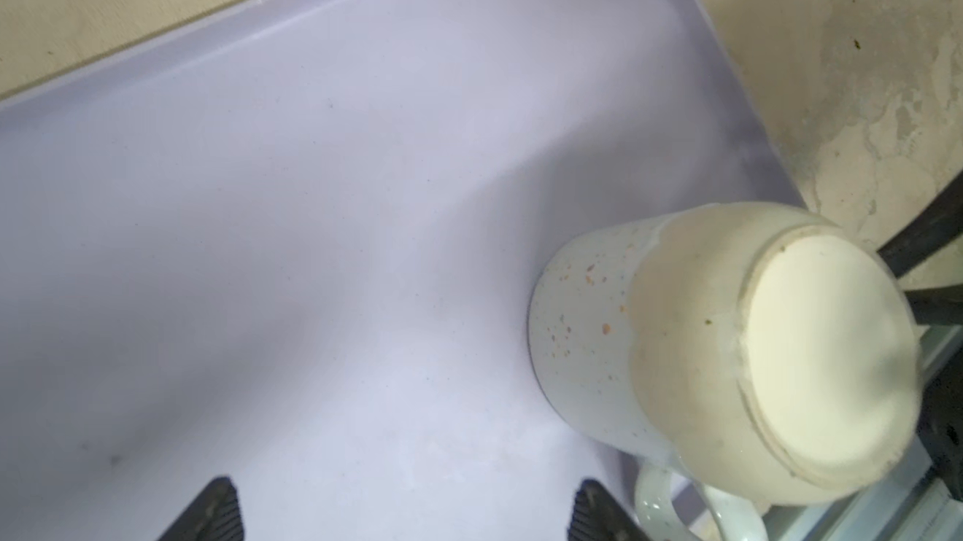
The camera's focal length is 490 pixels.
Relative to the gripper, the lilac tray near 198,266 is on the left.
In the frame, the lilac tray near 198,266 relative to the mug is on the left.
